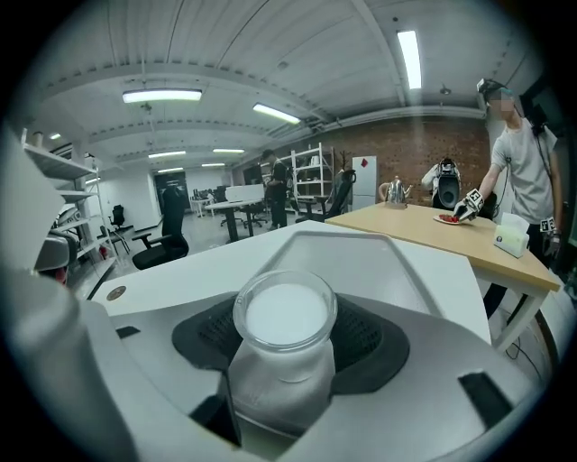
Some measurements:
Of the spot at pixel (x=412, y=226) and the spot at pixel (x=257, y=123), the more remote from the camera is the spot at pixel (x=257, y=123).
In the real scene, the spot at pixel (x=222, y=131) and the spot at pixel (x=203, y=196) are separated by 3.18 m, point to point.
As for the spot at pixel (x=222, y=131) and the spot at pixel (x=284, y=137), the farther away is the spot at pixel (x=284, y=137).
As the crow flies, the spot at pixel (x=235, y=120) to the spot at pixel (x=257, y=123) is 0.65 m.
From the spot at pixel (x=336, y=124) to the spot at pixel (x=284, y=137) it is 1.86 m.
